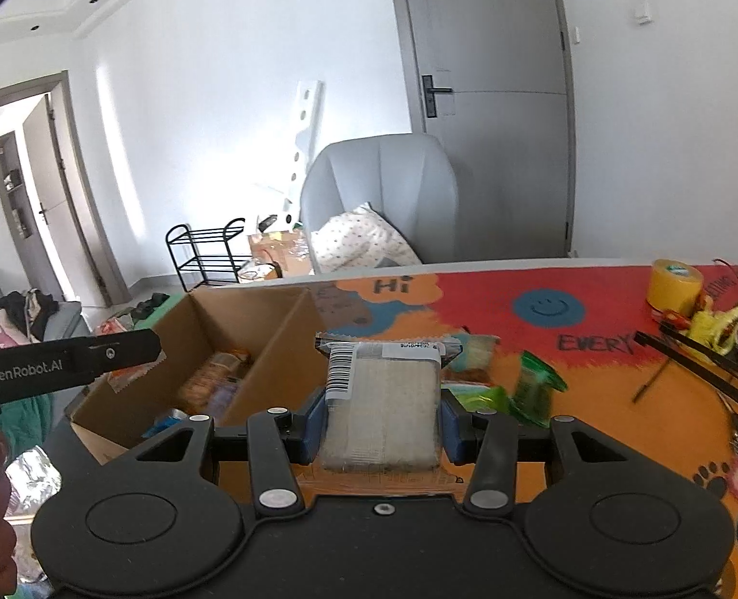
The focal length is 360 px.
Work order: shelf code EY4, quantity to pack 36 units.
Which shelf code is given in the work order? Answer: The shelf code is EY4.
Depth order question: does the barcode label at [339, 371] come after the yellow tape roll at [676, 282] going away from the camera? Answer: Nope.
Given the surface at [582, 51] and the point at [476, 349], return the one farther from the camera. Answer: The surface at [582, 51].
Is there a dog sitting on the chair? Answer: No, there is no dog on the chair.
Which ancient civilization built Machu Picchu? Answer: The Inca
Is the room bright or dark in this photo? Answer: The room is bright and well lit.
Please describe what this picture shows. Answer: A black gripper holds a clear wrapped package in front of a brightly painted table, with an open cardboard box, a grey chair and a door also in the room.
